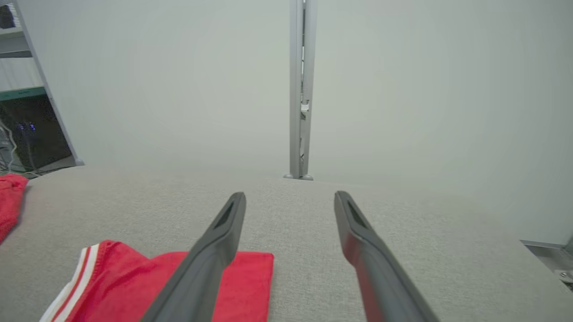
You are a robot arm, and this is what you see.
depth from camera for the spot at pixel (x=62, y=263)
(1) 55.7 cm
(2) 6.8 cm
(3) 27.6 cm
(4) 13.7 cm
(3)
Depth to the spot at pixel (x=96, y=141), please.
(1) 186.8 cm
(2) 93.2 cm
(2)
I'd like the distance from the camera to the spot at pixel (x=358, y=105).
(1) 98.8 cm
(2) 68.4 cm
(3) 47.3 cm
(2)
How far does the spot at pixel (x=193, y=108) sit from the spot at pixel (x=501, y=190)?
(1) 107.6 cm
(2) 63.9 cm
(1)
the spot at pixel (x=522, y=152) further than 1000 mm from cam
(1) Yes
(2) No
(2)
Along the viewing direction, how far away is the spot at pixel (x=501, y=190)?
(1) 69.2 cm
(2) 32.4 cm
(1)
